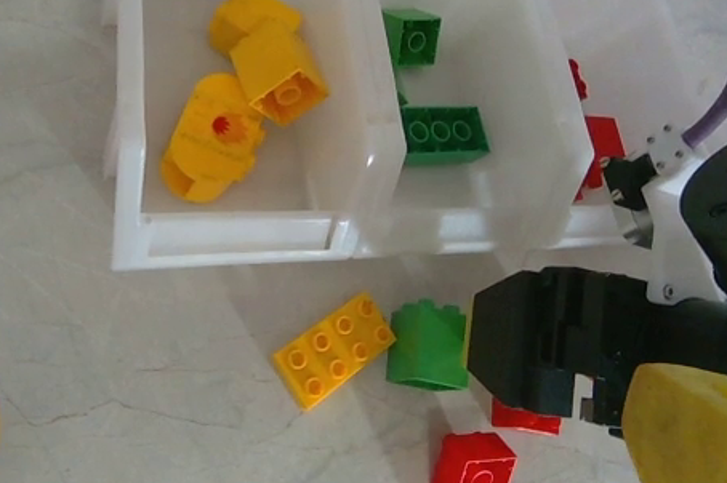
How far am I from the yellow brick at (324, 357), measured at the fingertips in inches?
~9.4 inches.
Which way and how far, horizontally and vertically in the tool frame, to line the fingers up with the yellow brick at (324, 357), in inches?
Right: 0.4 inches, down: 6.2 inches.
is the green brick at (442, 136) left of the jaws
No.
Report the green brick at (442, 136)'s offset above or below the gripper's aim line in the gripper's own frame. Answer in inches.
Down: 3.2 inches.
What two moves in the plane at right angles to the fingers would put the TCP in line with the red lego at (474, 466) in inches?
Right: 3.4 inches, down: 7.9 inches.
